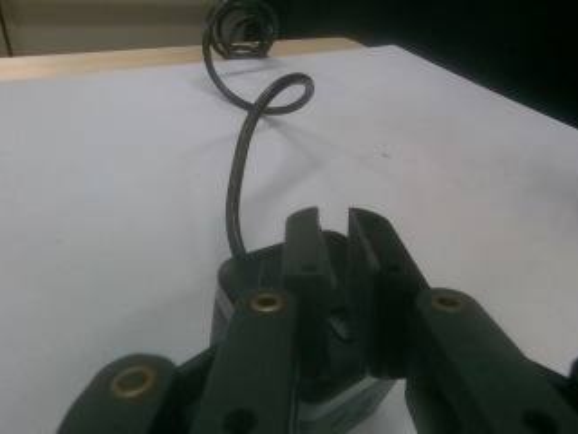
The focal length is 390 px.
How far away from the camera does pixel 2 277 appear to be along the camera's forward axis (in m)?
0.18

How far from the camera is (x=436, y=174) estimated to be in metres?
0.34

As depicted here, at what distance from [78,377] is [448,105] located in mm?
473

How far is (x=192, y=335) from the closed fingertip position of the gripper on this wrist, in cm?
10.0

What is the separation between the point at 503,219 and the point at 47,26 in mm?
1474

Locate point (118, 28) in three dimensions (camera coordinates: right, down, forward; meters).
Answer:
(-0.610, -0.676, 1.403)

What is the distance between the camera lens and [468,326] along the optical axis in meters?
0.06

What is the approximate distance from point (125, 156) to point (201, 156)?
0.05m

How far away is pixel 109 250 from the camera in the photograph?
0.21 metres

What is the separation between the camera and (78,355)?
0.541 feet

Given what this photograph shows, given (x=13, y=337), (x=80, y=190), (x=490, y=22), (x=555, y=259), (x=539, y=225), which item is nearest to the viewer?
(x=13, y=337)

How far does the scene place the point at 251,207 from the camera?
25.9cm

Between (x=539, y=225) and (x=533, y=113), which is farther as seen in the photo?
(x=533, y=113)

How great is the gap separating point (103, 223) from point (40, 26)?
4.512 feet

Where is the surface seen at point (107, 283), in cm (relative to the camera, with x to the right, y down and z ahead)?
(-9.0, 3.3, 19.4)

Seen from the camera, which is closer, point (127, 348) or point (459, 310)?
point (459, 310)

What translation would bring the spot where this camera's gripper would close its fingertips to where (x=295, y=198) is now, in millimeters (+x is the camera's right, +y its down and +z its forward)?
(-7, -21, 164)

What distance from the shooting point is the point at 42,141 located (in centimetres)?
26.8

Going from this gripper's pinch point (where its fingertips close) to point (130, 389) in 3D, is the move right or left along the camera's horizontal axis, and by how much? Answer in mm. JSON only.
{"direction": "left", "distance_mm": 32}

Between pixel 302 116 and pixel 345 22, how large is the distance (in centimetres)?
65.7

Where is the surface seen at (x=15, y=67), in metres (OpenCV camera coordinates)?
(-0.256, -0.140, 0.368)

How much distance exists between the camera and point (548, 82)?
0.58m

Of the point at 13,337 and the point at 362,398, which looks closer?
the point at 362,398

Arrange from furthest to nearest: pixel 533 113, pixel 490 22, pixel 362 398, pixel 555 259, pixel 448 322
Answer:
pixel 490 22
pixel 533 113
pixel 555 259
pixel 362 398
pixel 448 322

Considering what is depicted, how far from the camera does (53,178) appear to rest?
0.24 meters

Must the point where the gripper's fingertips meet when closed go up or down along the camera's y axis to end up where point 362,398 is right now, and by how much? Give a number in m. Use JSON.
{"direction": "down", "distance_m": 0.051}
